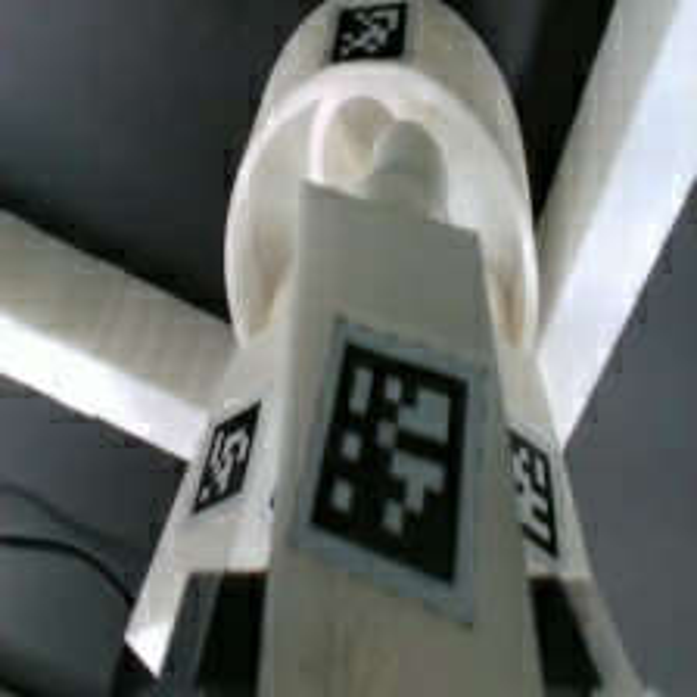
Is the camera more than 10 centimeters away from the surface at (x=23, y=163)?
yes
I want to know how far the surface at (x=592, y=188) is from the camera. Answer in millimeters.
Around 139 millimeters.
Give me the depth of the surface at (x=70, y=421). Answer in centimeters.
About 25.8 centimeters from the camera.
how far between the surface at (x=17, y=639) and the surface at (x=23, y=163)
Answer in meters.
They're about 0.267 meters apart.
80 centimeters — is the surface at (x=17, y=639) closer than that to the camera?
yes
